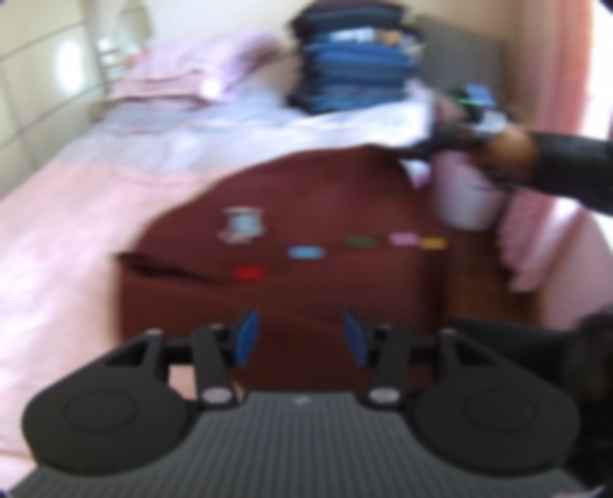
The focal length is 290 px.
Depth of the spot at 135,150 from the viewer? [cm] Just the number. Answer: 73
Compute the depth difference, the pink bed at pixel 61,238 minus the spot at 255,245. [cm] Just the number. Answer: 11
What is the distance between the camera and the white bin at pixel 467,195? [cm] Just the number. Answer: 102
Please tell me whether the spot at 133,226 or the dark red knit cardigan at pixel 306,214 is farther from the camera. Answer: spot at 133,226
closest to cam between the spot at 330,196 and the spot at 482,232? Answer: spot at 330,196
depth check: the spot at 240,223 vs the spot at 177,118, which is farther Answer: spot at 177,118
